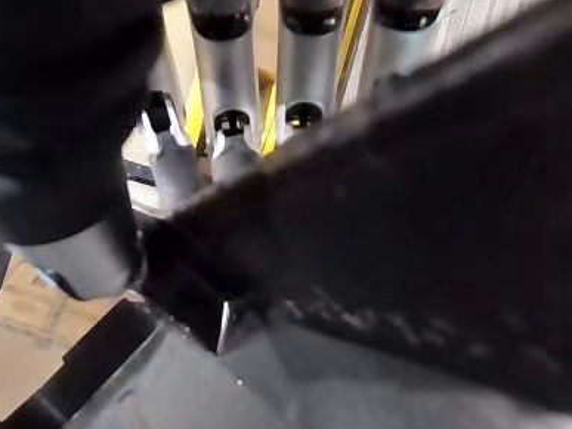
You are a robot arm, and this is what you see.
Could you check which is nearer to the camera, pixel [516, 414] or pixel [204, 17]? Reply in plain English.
Pixel [516, 414] is nearer the lens.
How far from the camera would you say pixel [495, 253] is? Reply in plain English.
About 5.9 cm.
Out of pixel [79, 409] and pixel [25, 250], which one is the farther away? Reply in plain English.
Farther: pixel [79, 409]
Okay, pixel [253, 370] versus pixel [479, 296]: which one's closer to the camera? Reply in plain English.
Pixel [479, 296] is closer to the camera.
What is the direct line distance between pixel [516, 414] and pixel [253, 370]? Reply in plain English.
5.5 cm
